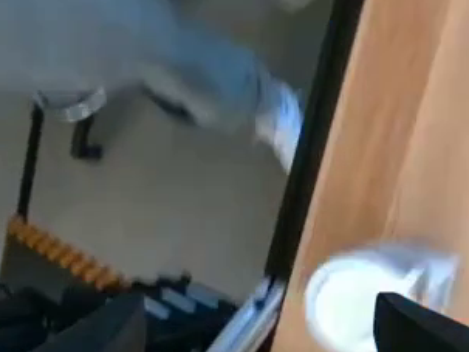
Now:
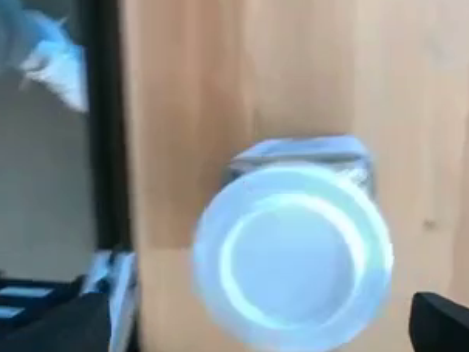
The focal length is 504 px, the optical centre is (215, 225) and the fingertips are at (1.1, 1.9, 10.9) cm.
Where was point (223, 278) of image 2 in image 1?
[319, 320]
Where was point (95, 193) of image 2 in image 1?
[275, 236]
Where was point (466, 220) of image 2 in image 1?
out of view
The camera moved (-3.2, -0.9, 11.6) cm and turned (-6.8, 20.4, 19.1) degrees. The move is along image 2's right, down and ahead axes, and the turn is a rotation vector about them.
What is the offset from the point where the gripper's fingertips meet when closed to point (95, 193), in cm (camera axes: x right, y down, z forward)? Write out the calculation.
In image 1: (275, 236)
Lens distortion: small
Without the rotation = (275, 236) rotated by (6.8, -20.4, -19.1) degrees = (86, 186)
Disparity in x = 86 − 95 = -9 px, too small to triangulate
Estimated depth ≈ 23.9 cm
Right of the camera = (x − centre x) × depth / focal length = (95 − 215) × 23.9 / 504 = -5.7 cm
Down from the camera = (y − centre y) × depth / focal length = (193 − 225) × 23.9 / 504 = -1.5 cm
Offset = (right, down, depth) − fingertips = (-5.7, -1.5, 23.9) − (1.1, 1.9, 10.9) = (-6.8, -3.4, 13.0) cm
Between the fingers? no
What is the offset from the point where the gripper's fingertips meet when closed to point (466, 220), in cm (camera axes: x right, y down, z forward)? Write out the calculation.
In image 1: out of view, so can't triangulate
Estimated depth ≈ 20.3 cm
Right of the camera = (x − centre x) × depth / focal length = (466 − 215) × 20.3 / 504 = 10.1 cm
Down from the camera = (y − centre y) × depth / focal length = (220 − 225) × 20.3 / 504 = -0.2 cm
Offset = (right, down, depth) − fingertips = (10.1, -0.2, 20.3) − (1.1, 1.9, 10.9) = (9.0, -2.1, 9.4) cm
Between the fingers? no
